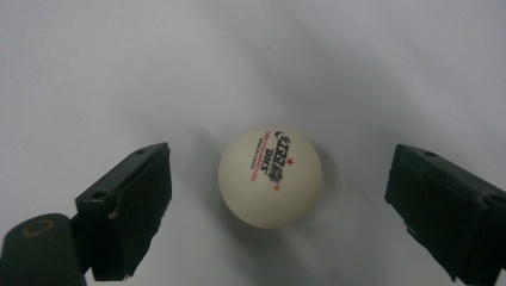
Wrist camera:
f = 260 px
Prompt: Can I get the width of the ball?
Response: 37 mm wide.

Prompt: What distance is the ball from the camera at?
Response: Its depth is about 83 mm.

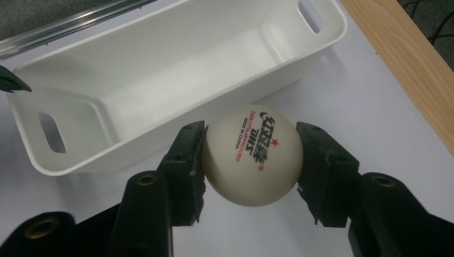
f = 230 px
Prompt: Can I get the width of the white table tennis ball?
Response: 38 mm wide.

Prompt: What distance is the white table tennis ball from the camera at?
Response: Its depth is about 84 mm.

